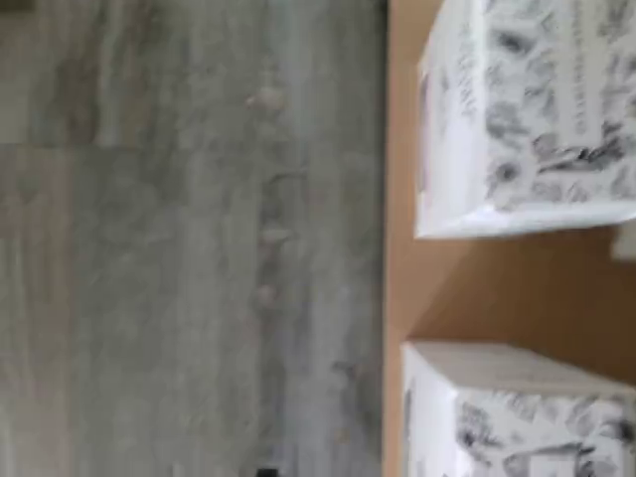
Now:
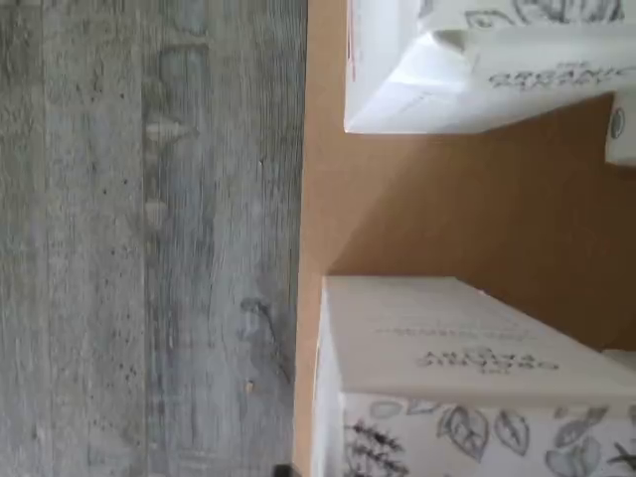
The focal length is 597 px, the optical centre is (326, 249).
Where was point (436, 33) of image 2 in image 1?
[496, 206]
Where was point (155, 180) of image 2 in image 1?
[267, 271]
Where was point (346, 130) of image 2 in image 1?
[415, 237]
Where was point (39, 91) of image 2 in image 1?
[185, 209]
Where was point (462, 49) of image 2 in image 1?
[509, 212]
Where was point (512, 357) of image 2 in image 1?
[546, 377]
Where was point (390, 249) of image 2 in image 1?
[452, 321]
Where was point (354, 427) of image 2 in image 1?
[462, 406]
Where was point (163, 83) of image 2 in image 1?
[275, 201]
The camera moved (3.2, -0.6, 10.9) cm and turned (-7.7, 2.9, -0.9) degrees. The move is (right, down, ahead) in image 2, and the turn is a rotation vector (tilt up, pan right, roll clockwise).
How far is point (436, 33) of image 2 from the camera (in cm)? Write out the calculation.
Same point in image 1: (496, 206)
Lens distortion: small
Without the rotation = (496, 206) rotated by (7.7, -2.9, 0.9) degrees = (468, 128)
Shift in y = 128 - 33 = 95 px
Pixels from centre = 128 - 249 = -121 px
Depth = (focal length * move down - pixels from centre * move ahead) / shift = (597 * (-0.6) - (-121) * 10.9) / 95 = (-358.2 - (-1318.9)) / 95 = 960.7 / 95 = 10.1 cm
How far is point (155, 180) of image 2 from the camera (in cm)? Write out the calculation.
Same point in image 1: (267, 271)
Lens distortion: small
Without the rotation = (267, 271) rotated by (7.7, -2.9, 0.9) degrees = (236, 189)
Shift in x = 236 - 155 = 81 px
Pixels from centre = 236 - 326 = -90 px
Depth = (focal length * move right - pixels from centre * move ahead) / shift = (597 * 3.2 - (-90) * 10.9) / 81 = (1910.4 - (-981)) / 81 = 2891.4 / 81 = 35.7 cm
